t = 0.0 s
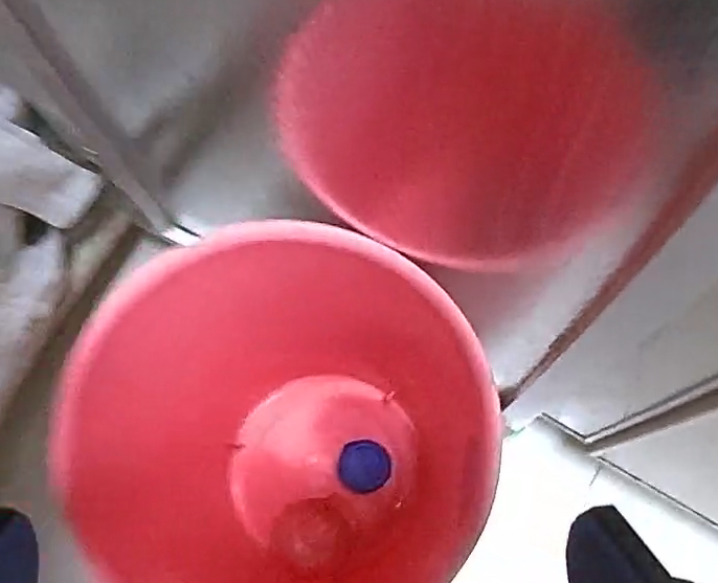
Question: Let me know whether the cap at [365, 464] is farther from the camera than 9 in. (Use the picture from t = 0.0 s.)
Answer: Yes.

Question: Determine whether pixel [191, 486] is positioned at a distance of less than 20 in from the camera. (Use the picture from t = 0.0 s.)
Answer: Yes.

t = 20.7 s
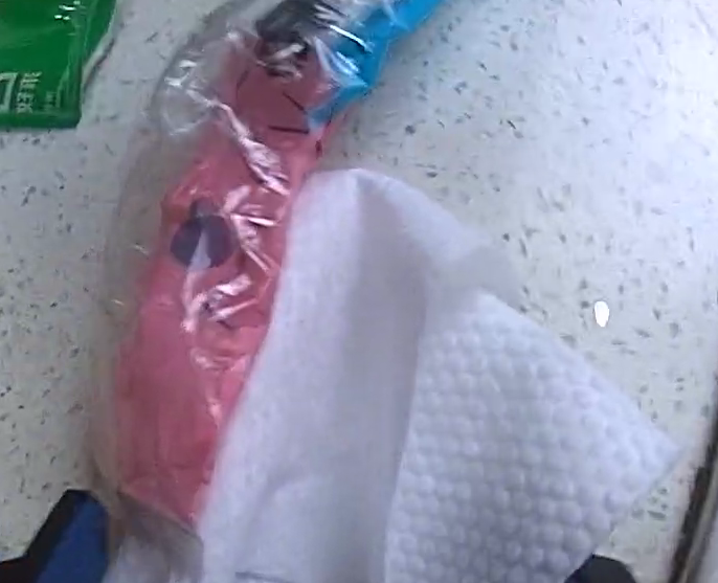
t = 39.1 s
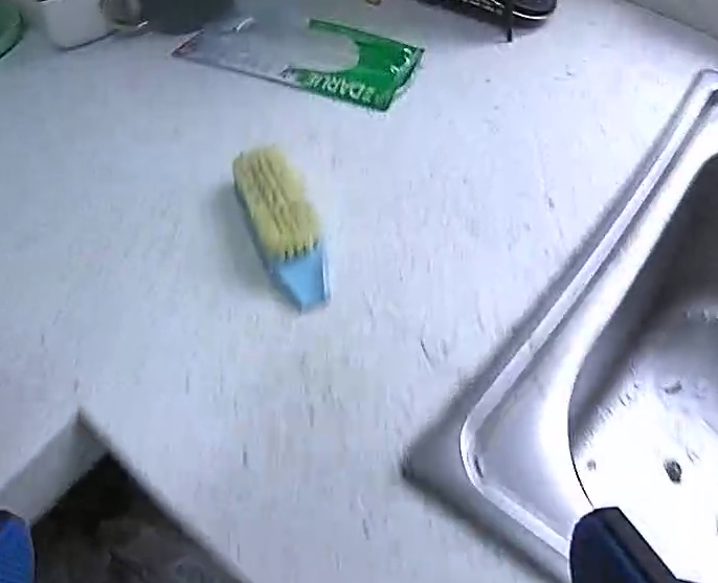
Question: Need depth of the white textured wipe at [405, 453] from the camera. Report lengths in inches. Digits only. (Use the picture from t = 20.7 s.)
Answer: 4.1

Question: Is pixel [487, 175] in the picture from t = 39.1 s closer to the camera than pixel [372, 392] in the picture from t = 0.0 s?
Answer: Yes.

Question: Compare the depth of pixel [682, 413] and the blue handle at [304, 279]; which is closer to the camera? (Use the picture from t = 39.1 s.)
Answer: blue handle at [304, 279]

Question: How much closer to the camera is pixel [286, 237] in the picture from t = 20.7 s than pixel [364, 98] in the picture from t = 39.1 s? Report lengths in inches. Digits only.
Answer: 11.9

